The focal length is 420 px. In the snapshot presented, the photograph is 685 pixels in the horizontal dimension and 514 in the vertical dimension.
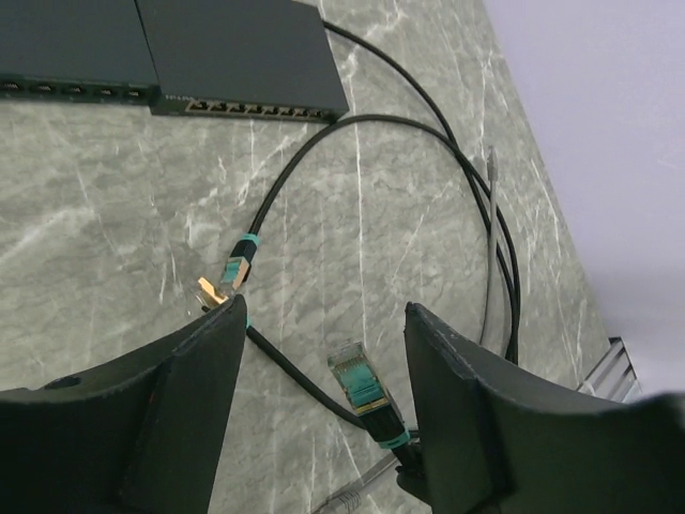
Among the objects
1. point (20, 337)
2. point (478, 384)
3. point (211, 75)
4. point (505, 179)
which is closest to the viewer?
point (478, 384)

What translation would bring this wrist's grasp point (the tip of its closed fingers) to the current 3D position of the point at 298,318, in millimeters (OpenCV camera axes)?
(-25, 24, 152)

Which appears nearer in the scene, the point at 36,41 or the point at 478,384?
the point at 478,384

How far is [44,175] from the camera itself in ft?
0.73

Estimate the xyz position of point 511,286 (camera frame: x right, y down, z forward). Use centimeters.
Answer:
(19.9, 3.1, 48.8)

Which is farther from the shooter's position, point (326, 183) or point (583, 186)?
point (583, 186)

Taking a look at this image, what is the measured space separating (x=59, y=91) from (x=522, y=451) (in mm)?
280

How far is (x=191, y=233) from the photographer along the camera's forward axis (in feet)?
0.88

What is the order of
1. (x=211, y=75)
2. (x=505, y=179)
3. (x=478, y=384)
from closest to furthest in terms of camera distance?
(x=478, y=384), (x=211, y=75), (x=505, y=179)

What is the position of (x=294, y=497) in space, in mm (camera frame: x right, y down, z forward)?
(-30, 152, 266)

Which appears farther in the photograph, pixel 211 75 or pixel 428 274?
pixel 428 274

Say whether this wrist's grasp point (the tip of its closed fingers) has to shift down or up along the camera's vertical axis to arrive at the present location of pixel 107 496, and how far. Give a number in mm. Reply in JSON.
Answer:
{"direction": "down", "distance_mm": 21}

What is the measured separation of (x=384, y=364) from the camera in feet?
1.12

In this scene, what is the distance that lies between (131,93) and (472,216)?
0.36 m

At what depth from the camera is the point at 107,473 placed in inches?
2.54

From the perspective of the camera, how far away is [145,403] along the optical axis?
75 mm

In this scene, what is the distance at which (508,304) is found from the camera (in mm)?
480

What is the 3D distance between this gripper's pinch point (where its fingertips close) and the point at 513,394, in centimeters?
8.6

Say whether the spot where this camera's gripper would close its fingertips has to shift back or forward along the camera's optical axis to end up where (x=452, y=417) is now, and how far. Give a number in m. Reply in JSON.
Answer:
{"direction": "back", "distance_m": 0.061}

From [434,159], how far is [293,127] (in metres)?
0.18

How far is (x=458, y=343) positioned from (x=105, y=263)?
0.676ft

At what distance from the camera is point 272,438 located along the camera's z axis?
0.27 meters

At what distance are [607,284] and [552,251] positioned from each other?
132 millimetres

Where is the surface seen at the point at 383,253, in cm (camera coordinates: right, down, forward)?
(3.8, -0.6, 37.3)

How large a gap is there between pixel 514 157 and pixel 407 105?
0.723ft

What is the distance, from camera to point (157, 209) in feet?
0.84

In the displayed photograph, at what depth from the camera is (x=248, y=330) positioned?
0.875ft
